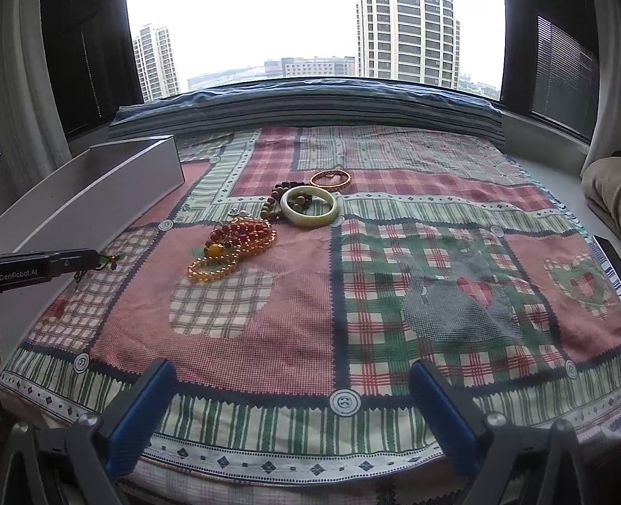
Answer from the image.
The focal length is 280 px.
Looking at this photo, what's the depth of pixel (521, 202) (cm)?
41.8cm
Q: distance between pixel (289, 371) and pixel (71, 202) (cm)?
36.0cm
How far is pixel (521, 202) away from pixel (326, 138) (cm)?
44.4cm
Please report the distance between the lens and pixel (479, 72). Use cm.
68.5cm
